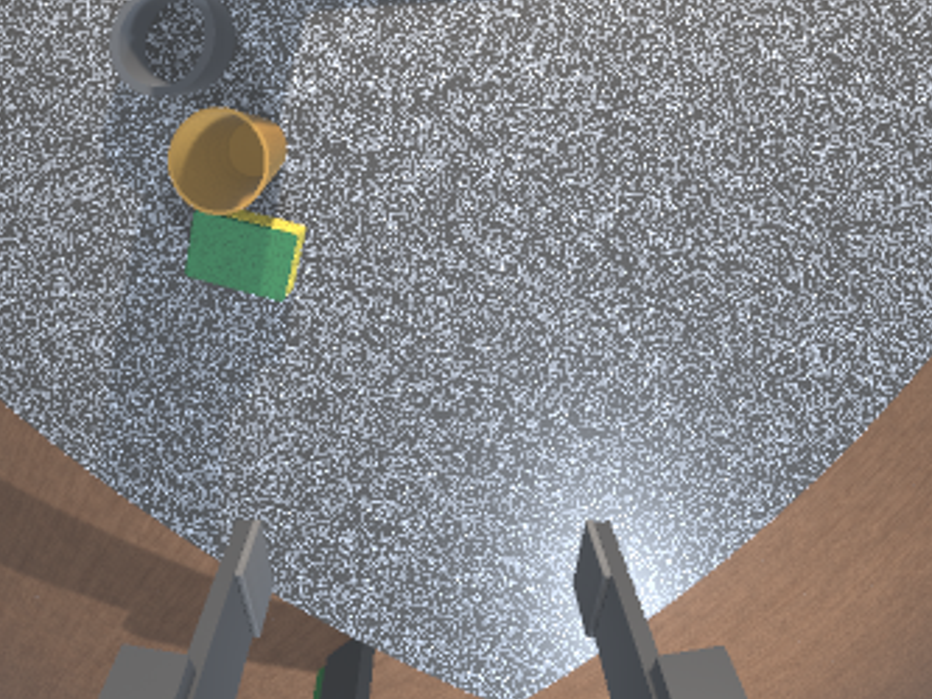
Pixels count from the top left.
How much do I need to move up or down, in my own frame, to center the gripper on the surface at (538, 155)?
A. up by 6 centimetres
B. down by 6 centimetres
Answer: A
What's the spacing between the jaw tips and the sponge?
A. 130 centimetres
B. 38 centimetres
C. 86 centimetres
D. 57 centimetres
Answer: B
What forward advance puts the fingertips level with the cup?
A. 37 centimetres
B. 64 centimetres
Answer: A
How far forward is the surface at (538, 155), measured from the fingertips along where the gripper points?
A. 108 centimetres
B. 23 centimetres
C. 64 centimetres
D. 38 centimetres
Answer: D
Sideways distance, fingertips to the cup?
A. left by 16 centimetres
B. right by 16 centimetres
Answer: A
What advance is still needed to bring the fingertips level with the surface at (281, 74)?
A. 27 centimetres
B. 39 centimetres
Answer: B
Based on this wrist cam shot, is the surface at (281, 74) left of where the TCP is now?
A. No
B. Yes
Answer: B
